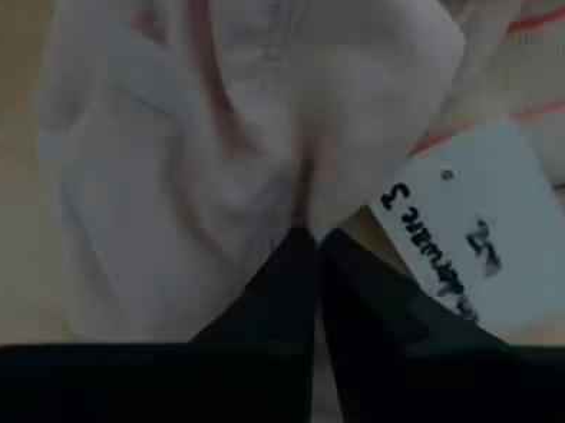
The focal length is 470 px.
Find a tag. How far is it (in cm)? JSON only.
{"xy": [466, 210], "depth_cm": 10.7}
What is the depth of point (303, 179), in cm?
10.9
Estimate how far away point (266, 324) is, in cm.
6.2
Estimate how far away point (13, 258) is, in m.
0.118
